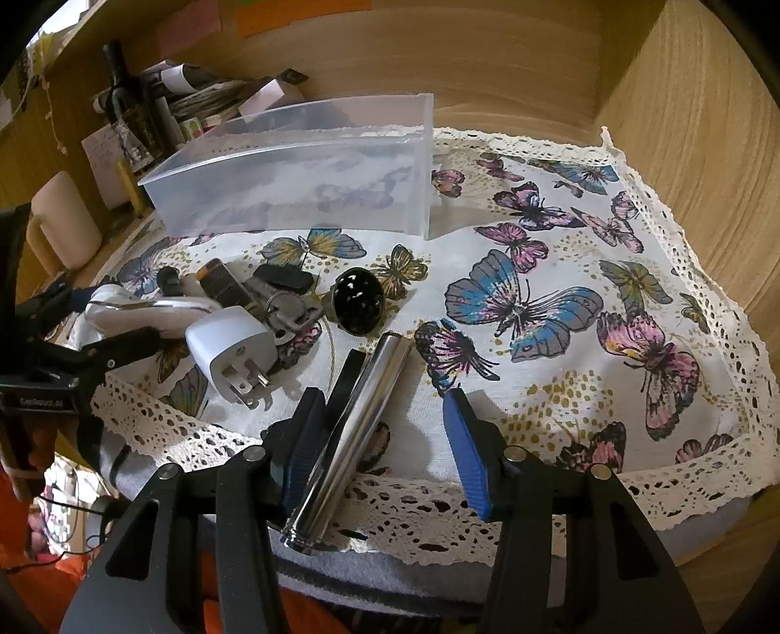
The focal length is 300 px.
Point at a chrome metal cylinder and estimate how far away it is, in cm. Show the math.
Pixel: (356, 439)
Edges: (331, 434), (365, 451)
Span in pixels = √((365 − 331)² + (451 − 434)²) = 38 px
True span ≈ 1.5 cm
Distance from the camera = focal length × true span ÷ span in pixels = 300 × 1.5 ÷ 38 = 11.8 cm
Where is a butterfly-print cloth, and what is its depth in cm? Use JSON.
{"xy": [575, 342], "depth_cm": 13.0}
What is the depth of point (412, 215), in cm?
19.4
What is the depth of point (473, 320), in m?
0.157
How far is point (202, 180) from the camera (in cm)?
18.4
